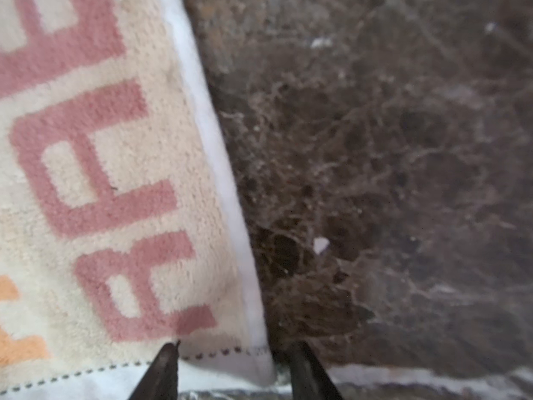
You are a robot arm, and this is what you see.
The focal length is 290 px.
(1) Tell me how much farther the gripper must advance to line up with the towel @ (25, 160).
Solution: ~1.7 centimeters
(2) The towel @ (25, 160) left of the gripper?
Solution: Yes
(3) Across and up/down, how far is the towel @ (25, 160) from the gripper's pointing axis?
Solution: Left: 5.9 centimeters, then up: 5.8 centimeters
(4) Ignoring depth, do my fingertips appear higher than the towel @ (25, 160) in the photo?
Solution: No
